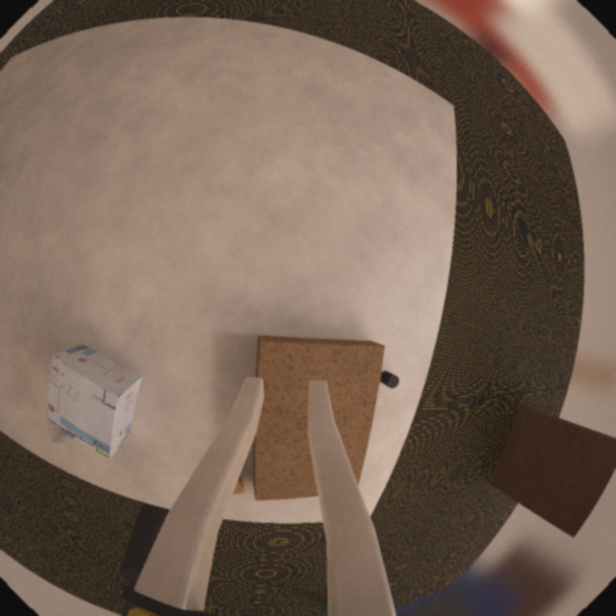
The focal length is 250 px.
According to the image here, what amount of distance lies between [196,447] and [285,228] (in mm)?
261

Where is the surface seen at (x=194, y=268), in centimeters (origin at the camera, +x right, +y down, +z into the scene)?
(-11.2, -3.8, 23.1)

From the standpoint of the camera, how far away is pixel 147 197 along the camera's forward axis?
0.21 meters

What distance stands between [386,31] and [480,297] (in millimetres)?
2482

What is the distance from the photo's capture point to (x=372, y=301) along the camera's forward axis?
28.1 centimetres

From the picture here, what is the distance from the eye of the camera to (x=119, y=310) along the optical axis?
21.3 cm

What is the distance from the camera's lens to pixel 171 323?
228 millimetres

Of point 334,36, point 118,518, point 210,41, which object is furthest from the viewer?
point 334,36

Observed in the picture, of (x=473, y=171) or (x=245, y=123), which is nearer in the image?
(x=245, y=123)

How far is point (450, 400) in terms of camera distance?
57.45 inches

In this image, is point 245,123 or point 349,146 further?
point 349,146

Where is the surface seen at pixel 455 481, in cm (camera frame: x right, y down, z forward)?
(129.5, 151.7, 159.4)

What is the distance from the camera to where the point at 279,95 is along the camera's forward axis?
0.24 meters

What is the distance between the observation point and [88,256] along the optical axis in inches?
7.81

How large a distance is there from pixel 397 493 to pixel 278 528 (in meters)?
0.87

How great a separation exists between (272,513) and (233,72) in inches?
23.34

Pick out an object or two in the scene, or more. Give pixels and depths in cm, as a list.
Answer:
- box [289, 408]: 23.1 cm
- cap [389, 380]: 26.9 cm

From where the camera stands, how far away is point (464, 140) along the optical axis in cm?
141.6
